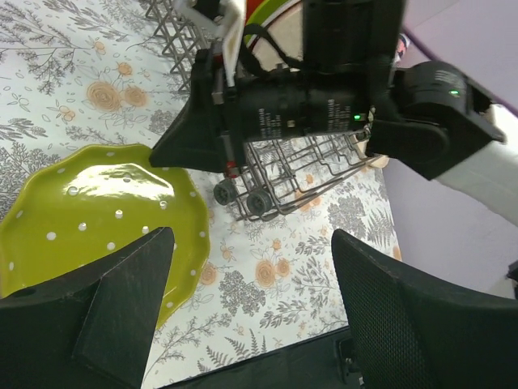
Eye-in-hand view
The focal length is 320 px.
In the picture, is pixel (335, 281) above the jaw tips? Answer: no
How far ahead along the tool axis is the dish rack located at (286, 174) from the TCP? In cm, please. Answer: approx. 31.9 centimeters
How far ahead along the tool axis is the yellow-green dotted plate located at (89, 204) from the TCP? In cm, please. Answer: approx. 10.2 centimeters
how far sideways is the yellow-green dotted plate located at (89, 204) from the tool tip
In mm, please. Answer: 153 millimeters left
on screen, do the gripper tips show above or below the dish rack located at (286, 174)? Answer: below
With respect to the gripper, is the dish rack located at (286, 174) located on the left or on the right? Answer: right
